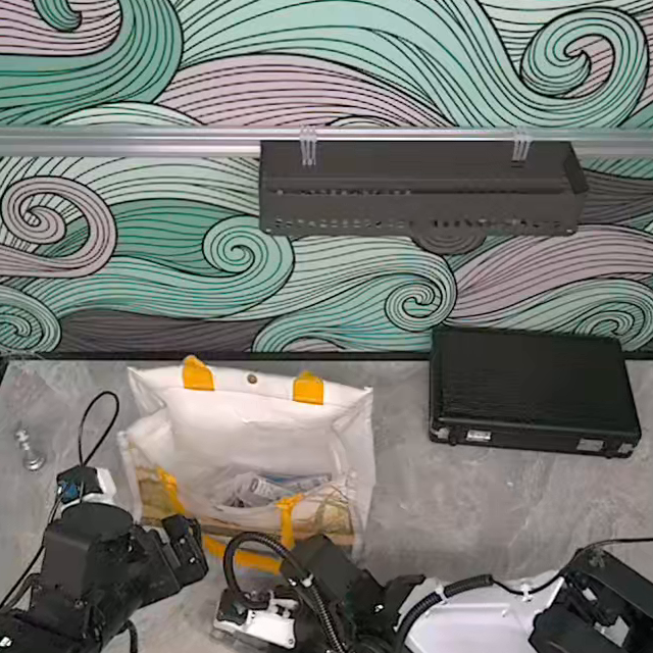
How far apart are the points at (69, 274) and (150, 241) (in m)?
0.151
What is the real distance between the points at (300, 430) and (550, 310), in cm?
52.7
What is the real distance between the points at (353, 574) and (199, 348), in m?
0.619
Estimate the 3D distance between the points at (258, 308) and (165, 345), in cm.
17.4
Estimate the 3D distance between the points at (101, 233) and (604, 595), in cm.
87.0
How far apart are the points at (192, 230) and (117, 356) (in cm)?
28.4
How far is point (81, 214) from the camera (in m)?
1.082
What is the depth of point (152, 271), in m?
1.167
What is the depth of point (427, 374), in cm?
121.0
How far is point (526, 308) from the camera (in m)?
1.220
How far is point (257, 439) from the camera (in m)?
0.969
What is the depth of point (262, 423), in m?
0.952
